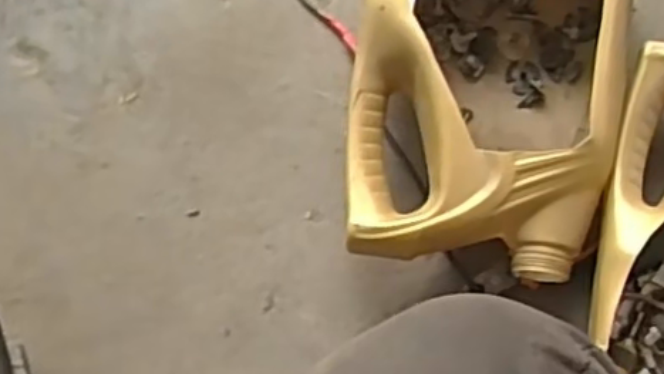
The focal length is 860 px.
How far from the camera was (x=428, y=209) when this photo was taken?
2.130 feet

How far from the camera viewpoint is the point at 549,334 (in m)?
0.270

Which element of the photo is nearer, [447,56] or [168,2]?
[447,56]

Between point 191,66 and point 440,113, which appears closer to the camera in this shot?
point 440,113

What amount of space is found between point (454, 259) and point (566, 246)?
0.106 meters

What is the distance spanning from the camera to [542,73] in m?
0.742

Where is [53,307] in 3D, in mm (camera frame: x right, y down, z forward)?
(-226, 104, 778)

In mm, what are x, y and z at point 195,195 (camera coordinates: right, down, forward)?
(-112, 10, 783)

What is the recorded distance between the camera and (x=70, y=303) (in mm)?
778

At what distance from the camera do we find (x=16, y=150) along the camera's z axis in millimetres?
823

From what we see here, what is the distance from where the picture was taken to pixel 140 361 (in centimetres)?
75.3

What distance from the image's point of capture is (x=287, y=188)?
76.5 cm

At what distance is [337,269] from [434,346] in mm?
479

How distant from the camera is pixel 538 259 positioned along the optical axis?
64.5cm

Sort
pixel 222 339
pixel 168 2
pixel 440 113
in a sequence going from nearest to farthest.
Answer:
pixel 440 113
pixel 222 339
pixel 168 2

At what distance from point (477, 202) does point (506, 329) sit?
0.377m

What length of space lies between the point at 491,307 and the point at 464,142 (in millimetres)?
374

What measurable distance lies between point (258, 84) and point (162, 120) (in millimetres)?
88

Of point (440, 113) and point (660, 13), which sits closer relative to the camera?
point (440, 113)

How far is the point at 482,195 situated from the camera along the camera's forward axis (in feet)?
2.086

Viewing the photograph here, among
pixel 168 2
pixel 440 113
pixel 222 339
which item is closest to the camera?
pixel 440 113

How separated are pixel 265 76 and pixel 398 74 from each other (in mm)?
160

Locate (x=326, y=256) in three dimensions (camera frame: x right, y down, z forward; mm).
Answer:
(-3, 60, 745)
